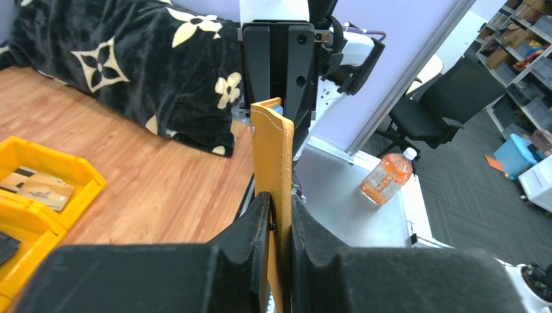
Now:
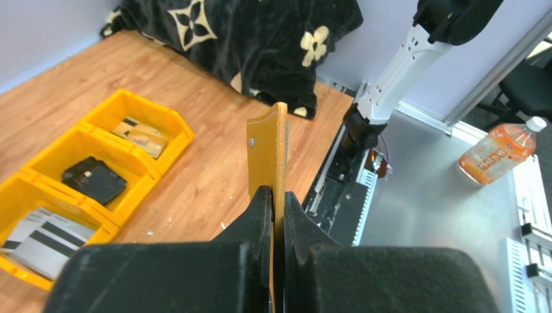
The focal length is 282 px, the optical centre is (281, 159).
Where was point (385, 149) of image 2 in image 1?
[297, 181]
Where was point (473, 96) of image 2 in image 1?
[367, 129]
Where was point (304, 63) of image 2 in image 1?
[220, 106]
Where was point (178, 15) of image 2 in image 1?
[83, 57]
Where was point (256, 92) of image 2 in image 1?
[173, 133]
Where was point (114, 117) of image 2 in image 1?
[2, 168]
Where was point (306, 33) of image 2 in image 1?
[220, 78]
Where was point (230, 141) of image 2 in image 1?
[147, 184]
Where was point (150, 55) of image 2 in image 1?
[49, 96]
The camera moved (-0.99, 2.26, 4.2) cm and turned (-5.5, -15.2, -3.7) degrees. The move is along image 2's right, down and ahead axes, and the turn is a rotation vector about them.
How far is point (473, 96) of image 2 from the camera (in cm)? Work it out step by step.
In image 1: (367, 129)
Lens distortion: small
Without the rotation = (367, 129) rotated by (5.5, 15.2, 3.7) degrees = (464, 104)
Disparity in x = 464 - 473 = -9 px, too small to triangulate
Estimated depth ~ 77.3 cm
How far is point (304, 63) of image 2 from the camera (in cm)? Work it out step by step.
In image 1: (220, 106)
Lens distortion: small
Without the rotation = (220, 106) rotated by (5.5, 15.2, 3.7) degrees = (300, 77)
Disparity in y = 77 - 63 = 14 px
Pixels from centre = 77 - 159 = -82 px
Depth = (focal length * move down - pixels from centre * move ahead) / disparity = (282 * 2.26 - (-82) * 4.2) / 14 = (637.32 - (-344.4)) / 14 = 981.72 / 14 = 70.1 cm
